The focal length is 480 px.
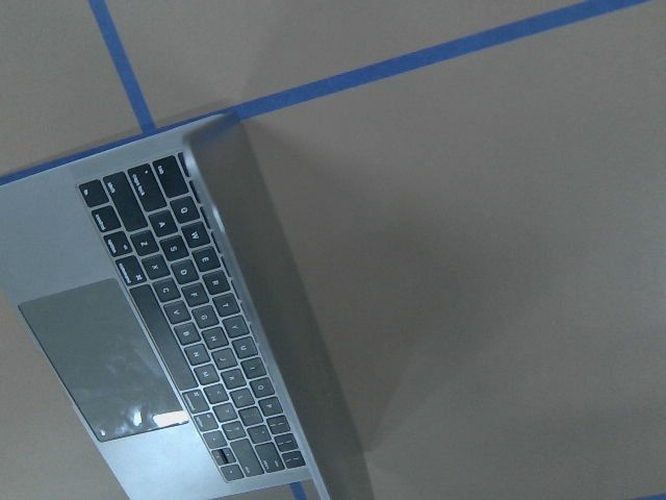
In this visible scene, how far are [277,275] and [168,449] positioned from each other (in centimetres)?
17.2

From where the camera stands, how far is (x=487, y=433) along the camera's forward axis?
1.339ft

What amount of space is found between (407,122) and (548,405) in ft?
0.847

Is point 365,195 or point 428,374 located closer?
point 365,195

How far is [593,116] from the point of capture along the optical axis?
0.311 m

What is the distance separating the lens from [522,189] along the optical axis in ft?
1.084

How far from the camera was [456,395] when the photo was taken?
0.395 meters

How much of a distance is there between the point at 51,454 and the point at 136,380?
0.446 ft

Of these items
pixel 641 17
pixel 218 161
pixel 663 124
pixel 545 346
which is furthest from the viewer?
pixel 545 346

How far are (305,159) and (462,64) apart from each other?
0.386ft

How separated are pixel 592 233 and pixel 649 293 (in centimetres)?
6.8

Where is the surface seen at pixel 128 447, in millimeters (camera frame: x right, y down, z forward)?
(-160, 153, 378)

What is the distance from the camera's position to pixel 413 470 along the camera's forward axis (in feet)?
1.401

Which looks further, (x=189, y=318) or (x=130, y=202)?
(x=189, y=318)

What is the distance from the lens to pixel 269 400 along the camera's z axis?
1.157 ft

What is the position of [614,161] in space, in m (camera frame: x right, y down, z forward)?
(0.188, -0.060, 0.321)

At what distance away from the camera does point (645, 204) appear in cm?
33.1

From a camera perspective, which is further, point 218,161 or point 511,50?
point 511,50

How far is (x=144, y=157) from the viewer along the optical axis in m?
0.298

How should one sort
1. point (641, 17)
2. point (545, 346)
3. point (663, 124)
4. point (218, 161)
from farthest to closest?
point (545, 346), point (663, 124), point (641, 17), point (218, 161)

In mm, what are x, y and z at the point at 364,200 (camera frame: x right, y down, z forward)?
(22, -36, 338)

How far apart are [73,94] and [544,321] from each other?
37.1 cm

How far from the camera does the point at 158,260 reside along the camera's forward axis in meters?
0.315
